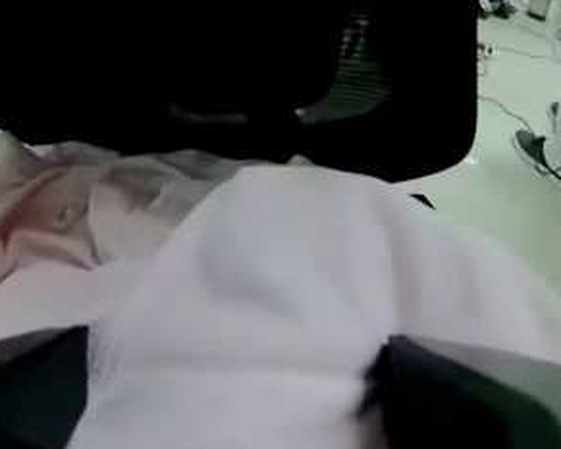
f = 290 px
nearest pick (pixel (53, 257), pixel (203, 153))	Pixel (53, 257)
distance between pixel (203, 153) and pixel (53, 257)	15.4 cm
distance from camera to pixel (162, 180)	21.8 cm
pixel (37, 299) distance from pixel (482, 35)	252.1 cm
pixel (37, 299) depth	12.9 cm
